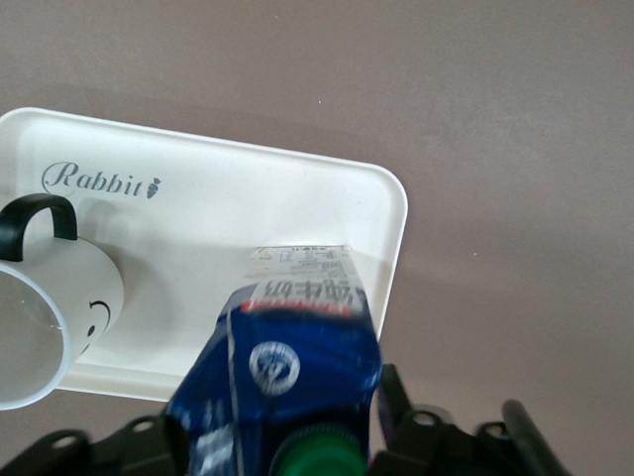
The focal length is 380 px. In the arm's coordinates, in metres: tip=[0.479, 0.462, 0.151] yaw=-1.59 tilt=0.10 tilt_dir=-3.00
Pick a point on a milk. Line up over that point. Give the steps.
Milk: at (287, 367)
Going straight down, the gripper lands at: (300, 272)
Offset right in the picture ≈ 0.000 m
Offset up in the picture ≈ 0.025 m, after correcting for the viewing angle (in raw pixels, the point is below the landing spot)
Picture right, in the arm's axes = (cos(yaw), sin(yaw)) = (cos(-1.59), sin(-1.59)) = (-0.019, -1.000)
Picture up, in the arm's axes = (-sin(yaw), cos(yaw)) = (1.000, -0.019)
Move = offset right × picture right + offset up × picture up = 0.000 × (-0.019, -1.000) + 0.025 × (1.000, -0.019) = (0.025, 0.000) m
New position = tip + move = (0.479, 0.462) + (0.025, 0.000) = (0.504, 0.462) m
Length of the move = √(0.025² + 0.000²) = 0.025 m
Lined up before moving (within 0.02 m)? 0.025 ≥ 0.02, so no
